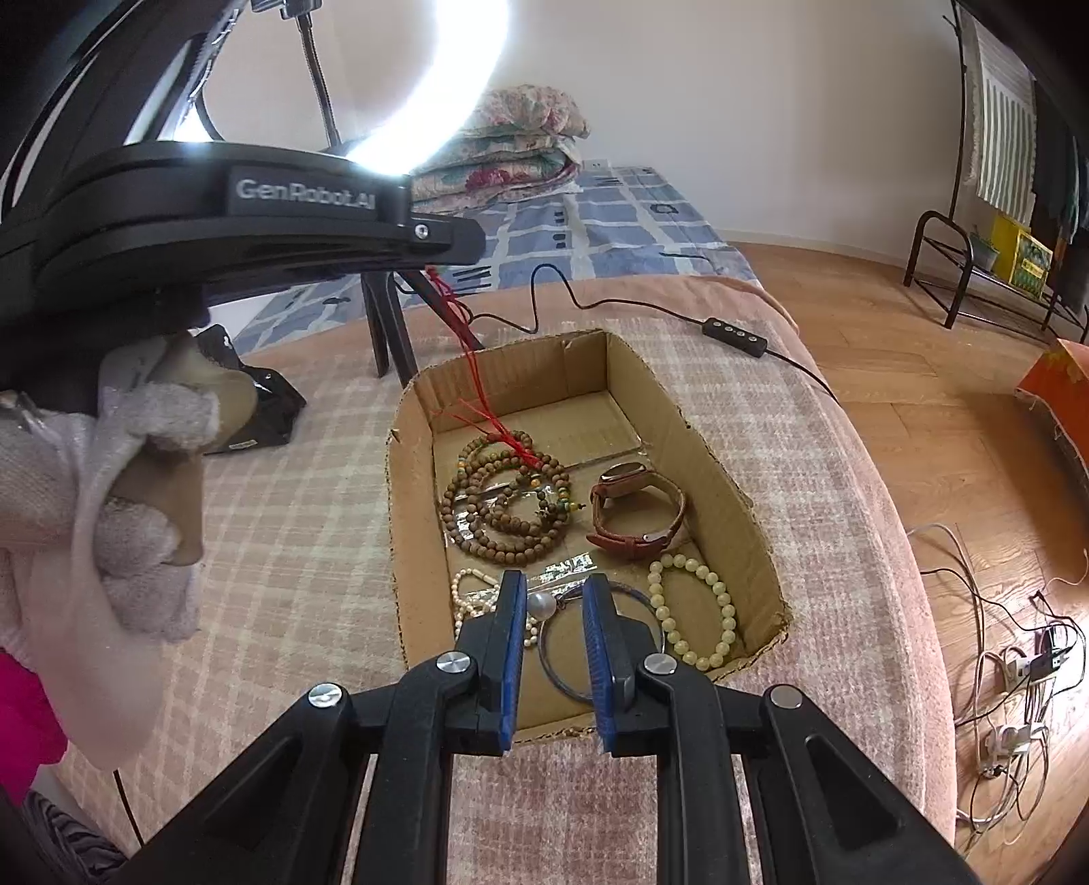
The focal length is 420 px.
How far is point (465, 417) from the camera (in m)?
0.340
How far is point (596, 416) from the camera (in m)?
0.330
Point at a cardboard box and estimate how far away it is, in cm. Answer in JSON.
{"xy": [584, 395], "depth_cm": 34.9}
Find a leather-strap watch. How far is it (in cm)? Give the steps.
Pixel: (629, 477)
Endpoints: (591, 488), (674, 536)
Span in the image = sqrt((674 - 591)^2 + (536 - 488)^2) = 96 px
Physical span: about 5.9 cm
Distance = focal length * physical span / span in the image = 420 * 5.9 / 96 = 25.8 cm
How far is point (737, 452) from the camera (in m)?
0.290
